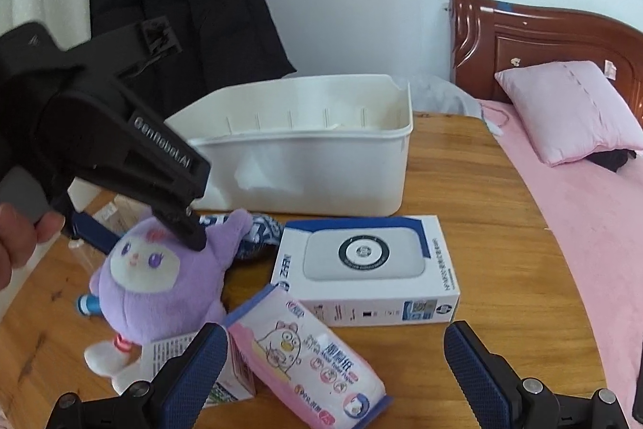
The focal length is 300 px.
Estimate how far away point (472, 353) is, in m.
0.09
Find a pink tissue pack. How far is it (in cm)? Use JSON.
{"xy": [318, 377], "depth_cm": 13.2}
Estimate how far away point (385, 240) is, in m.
0.19
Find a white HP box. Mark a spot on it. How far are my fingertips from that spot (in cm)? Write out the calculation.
Where the fingertips would meet: at (340, 327), depth ≈ 12.9 cm
White HP box: at (355, 271), depth ≈ 17.7 cm
Ahead = object depth − fingertip depth = 17.7 − 12.9 = 4.8 cm
Right of the fingertips ≈ 1.0 cm
Down from the fingertips ≈ -2.1 cm
Straight-line distance = √(ahead² + right² + down²) = √(4.8² + 1.0² + (-2.1)²) = 5.3 cm
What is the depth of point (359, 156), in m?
0.21
